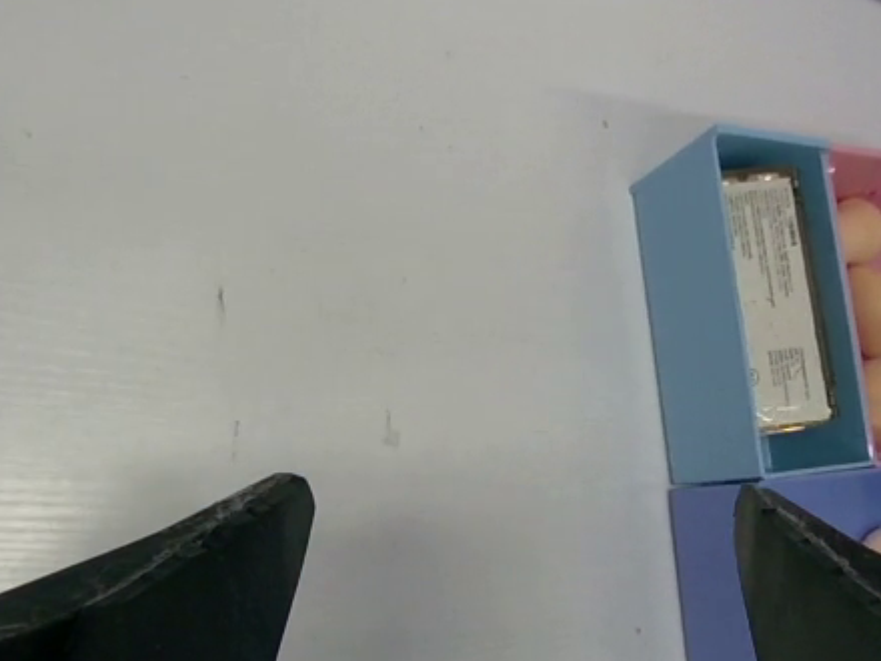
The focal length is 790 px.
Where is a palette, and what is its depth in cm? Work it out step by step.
Pixel: (777, 297)
Endpoints: (759, 171), (798, 429)
Size in pixels = √((798 − 759)² + (429 − 171)²) = 261 px
Actual size ≈ 12.9 cm
Depth = focal length × actual size ÷ size in pixels = 790 × 12.9 ÷ 261 = 39.0 cm
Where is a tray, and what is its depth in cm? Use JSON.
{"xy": [679, 325], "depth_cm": 39.8}
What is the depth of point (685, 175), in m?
0.391
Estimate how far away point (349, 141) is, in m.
0.361
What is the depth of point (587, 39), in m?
0.434
